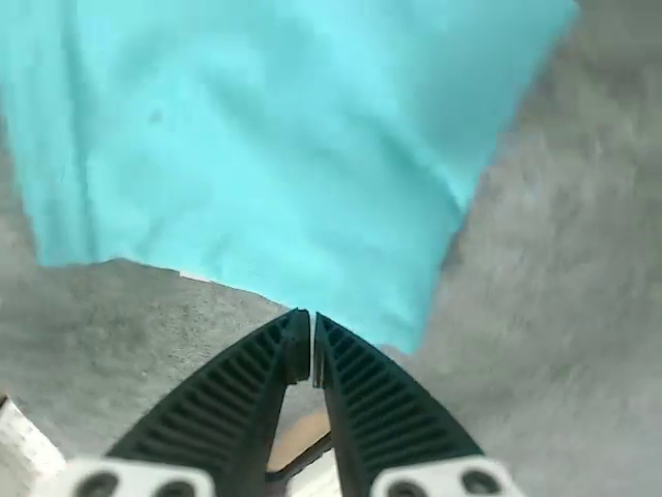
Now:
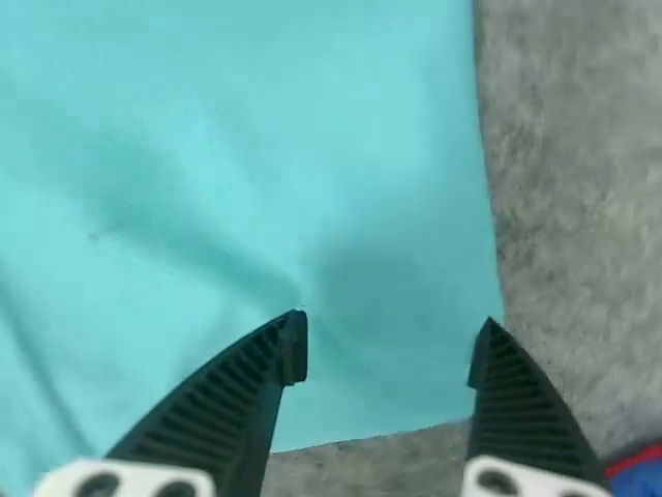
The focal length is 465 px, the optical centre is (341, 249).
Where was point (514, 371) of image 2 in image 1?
on the gripper
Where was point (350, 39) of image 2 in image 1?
out of view
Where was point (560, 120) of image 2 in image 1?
out of view
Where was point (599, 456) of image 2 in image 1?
out of view
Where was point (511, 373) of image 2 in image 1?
on the gripper
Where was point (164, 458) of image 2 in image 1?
on the gripper
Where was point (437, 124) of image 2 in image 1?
out of view
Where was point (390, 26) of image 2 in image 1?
out of view
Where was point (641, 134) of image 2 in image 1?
out of view
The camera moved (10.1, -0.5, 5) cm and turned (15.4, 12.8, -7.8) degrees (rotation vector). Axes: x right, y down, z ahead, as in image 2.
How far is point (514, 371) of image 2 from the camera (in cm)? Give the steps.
In image 1: it moves with the camera, so can't triangulate
Estimated depth ≈ 10.1 cm
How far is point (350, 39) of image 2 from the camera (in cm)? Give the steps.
In image 1: out of view, so can't triangulate
Estimated depth ≈ 13.8 cm
